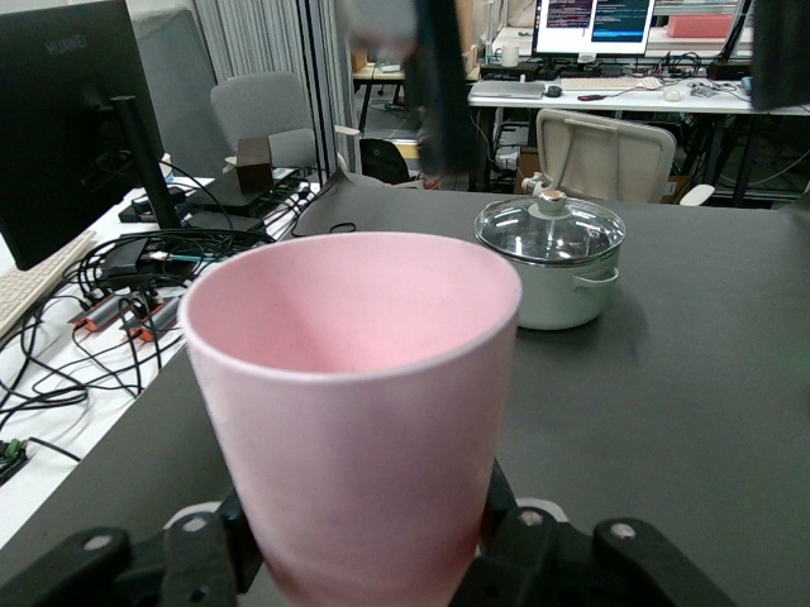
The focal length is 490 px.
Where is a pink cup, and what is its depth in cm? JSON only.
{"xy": [355, 419], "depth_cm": 7.5}
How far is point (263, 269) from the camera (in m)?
0.123
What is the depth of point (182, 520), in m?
0.116
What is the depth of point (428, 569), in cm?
10.3
